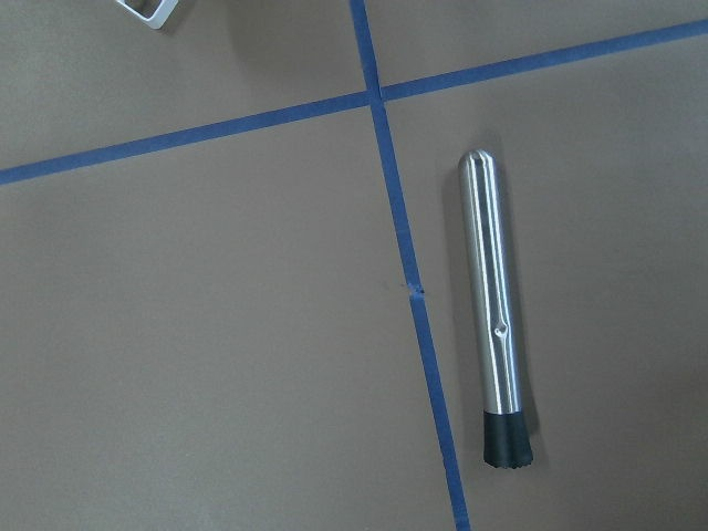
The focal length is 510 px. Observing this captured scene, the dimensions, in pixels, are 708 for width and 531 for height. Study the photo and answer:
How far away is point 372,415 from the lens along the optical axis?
361 mm

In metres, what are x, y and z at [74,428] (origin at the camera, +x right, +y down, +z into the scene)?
(-0.199, 0.114, 0.365)

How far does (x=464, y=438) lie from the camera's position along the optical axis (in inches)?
14.22

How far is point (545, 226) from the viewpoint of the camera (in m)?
0.352

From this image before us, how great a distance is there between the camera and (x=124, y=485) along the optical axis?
14.44 inches

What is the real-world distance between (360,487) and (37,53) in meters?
0.375

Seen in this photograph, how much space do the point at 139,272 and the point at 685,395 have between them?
15.33 inches

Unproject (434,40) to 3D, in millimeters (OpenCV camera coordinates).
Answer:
(54, -154, 347)

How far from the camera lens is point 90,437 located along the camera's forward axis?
0.365 metres

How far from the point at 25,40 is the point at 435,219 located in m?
0.307

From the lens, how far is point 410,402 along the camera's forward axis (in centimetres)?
36.0

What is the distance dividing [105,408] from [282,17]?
0.978 ft

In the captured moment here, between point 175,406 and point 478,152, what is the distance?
0.891 ft

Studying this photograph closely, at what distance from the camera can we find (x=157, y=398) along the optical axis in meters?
0.363

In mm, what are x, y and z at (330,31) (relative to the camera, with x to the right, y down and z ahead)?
(-16, -160, 347)

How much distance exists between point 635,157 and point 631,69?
0.195 ft

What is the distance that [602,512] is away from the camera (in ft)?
1.189

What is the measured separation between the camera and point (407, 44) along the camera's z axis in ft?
1.138
